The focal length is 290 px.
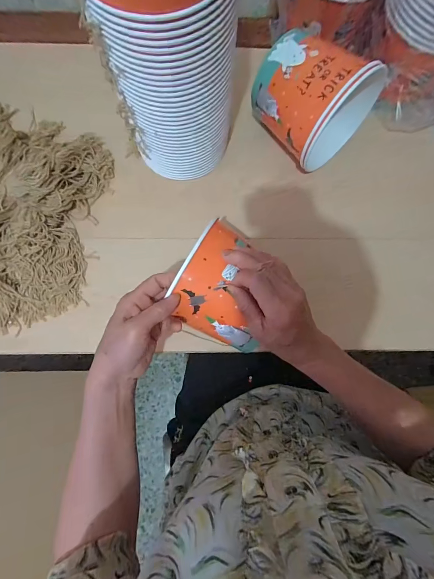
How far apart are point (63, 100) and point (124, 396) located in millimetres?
778

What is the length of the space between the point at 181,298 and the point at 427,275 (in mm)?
498

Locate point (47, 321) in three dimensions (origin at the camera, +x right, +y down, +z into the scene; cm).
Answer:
(-28.3, 5.4, 49.0)

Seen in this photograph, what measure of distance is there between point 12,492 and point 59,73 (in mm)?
1011

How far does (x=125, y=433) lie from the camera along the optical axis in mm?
346

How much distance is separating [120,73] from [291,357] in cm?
38.8

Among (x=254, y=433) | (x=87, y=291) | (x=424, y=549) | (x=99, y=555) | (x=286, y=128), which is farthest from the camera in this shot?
(x=87, y=291)

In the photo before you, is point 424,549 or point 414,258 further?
point 414,258

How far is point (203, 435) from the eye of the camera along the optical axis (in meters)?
0.454

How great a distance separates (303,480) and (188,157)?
487 mm

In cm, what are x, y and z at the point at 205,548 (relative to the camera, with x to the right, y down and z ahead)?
(-0.9, 20.8, 23.5)

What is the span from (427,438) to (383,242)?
381mm

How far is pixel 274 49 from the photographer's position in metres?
0.435

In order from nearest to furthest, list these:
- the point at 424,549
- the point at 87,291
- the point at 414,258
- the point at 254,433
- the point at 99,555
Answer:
the point at 424,549 → the point at 99,555 → the point at 254,433 → the point at 87,291 → the point at 414,258

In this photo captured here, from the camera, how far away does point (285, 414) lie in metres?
0.441

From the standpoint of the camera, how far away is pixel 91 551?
29.9cm

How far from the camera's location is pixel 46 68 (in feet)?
2.298

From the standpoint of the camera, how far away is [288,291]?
1.055 ft

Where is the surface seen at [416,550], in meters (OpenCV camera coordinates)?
(0.147, 0.193, 0.216)

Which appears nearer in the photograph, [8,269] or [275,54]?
[275,54]

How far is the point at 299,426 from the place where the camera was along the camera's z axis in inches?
16.98

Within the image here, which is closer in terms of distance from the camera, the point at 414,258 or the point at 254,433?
the point at 254,433

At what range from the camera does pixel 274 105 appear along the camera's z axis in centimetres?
45.2
